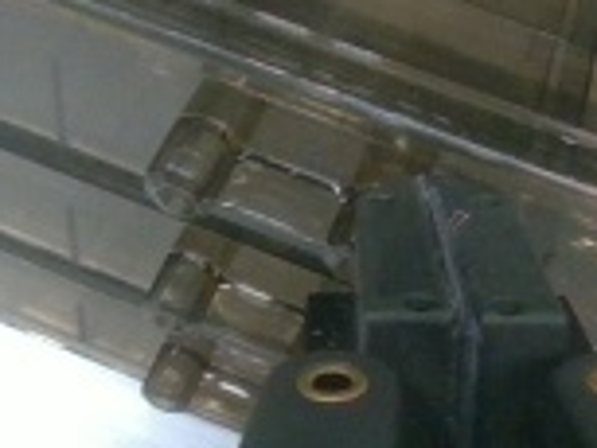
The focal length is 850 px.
How much is the distance from the point at column 431, row 364 to the point at column 130, row 33? Measure in centimeters.
5.8
What is the depth value of the point at column 130, row 33? Measure in centimeters.
10.7
Give an estimate of the distance between the point at column 169, row 220 and the point at column 403, row 122. Measure in centimeters.
5.5
I'd like the distance from the camera to the point at column 431, row 364. Measure in centimeters.
7.8
What's the z-distance of the point at column 403, row 122 from the camera? Measure in centimeters.
9.1
How far is the point at column 415, row 103 from where the picture was taken? Measure in centimeters.
9.0
